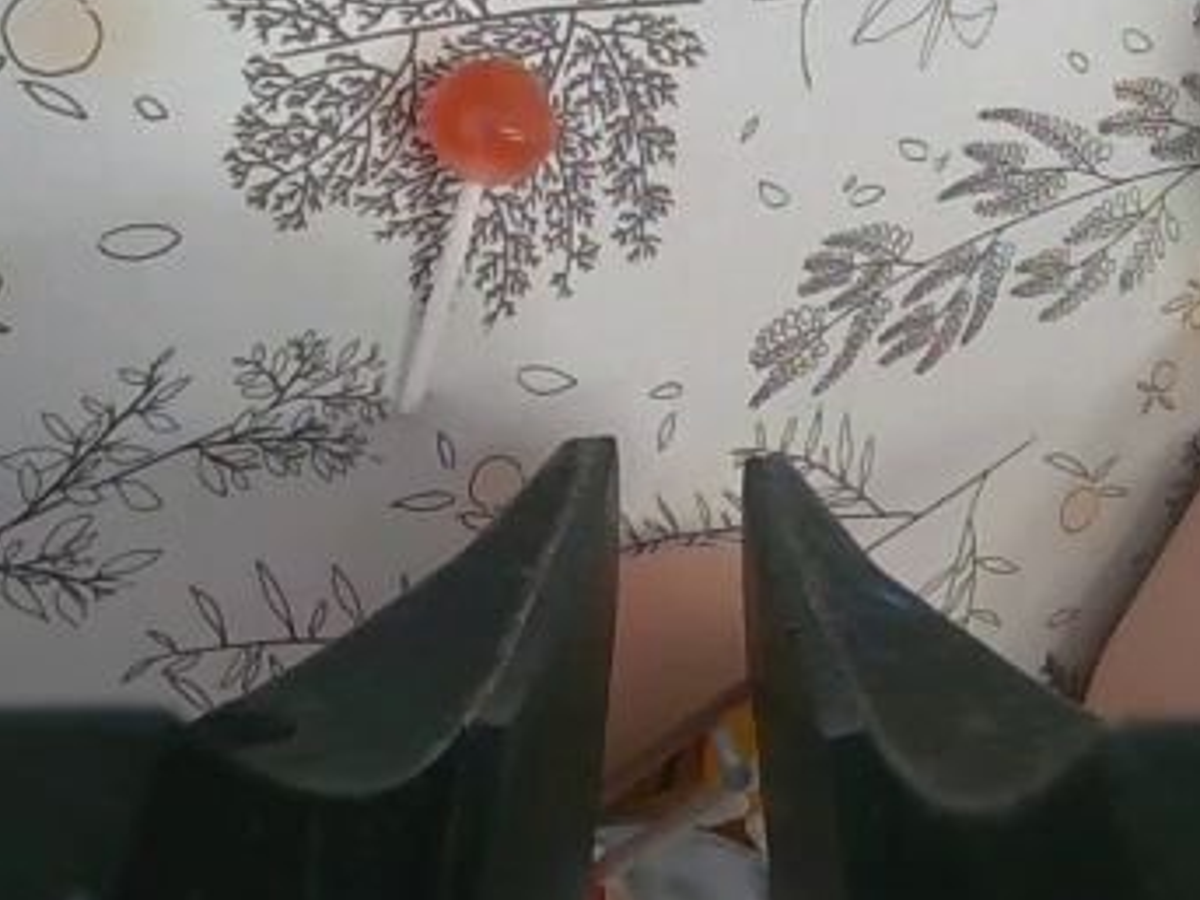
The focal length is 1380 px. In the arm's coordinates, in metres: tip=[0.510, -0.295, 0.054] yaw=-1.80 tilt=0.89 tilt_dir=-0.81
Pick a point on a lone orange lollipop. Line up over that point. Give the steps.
Lone orange lollipop: pixel (488, 117)
Going straight down, the gripper lands at: (551, 423)
Offset right in the picture ~ -0.012 m
Offset up in the picture ~ 0.038 m
Picture right, in the arm's axes = (cos(yaw), sin(yaw)) = (cos(-1.80), sin(-1.80)) = (-0.227, -0.974)
Picture up, in the arm's axes = (-sin(yaw), cos(yaw)) = (0.974, -0.227)
Move = offset right * picture right + offset up * picture up = -0.012 * (-0.227, -0.974) + 0.038 * (0.974, -0.227) = (0.040, 0.003) m
Goal = tip + move = (0.510, -0.295) + (0.040, 0.003) = (0.550, -0.292) m
Distance to move = sqrt(0.040**2 + 0.003**2) = 0.040 m
Already lined up (within 0.02 m)? 0.040 >= 0.02, so no
